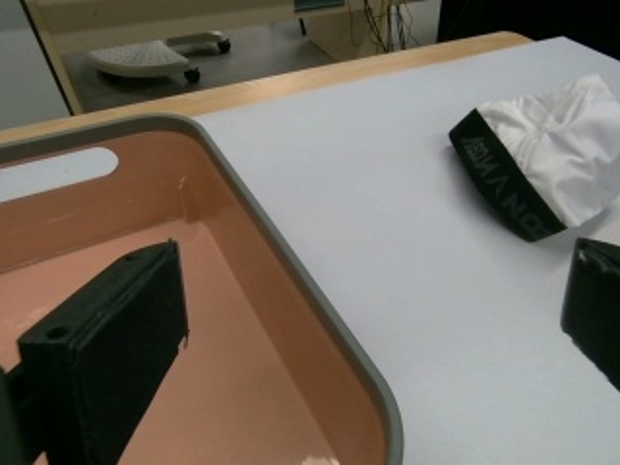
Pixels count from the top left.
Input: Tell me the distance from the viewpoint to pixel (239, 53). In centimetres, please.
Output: roughly 205.3 cm
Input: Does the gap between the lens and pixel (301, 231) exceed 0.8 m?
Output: no
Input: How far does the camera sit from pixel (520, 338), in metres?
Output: roughly 0.268 m
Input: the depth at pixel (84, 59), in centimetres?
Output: roughly 194.7 cm
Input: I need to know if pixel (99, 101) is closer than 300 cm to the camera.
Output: yes
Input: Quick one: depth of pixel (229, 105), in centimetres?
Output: roughly 51.5 cm
